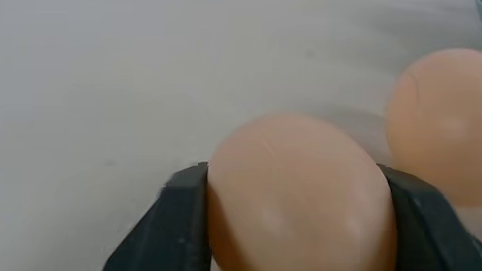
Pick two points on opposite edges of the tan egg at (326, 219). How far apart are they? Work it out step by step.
True span ≈ 3.7 cm
Edge pixels: (209, 219), (393, 219)
Apparent span = 393 - 209 = 184 px
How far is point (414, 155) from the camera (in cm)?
10.8
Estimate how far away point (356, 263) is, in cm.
7.1
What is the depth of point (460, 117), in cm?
9.8
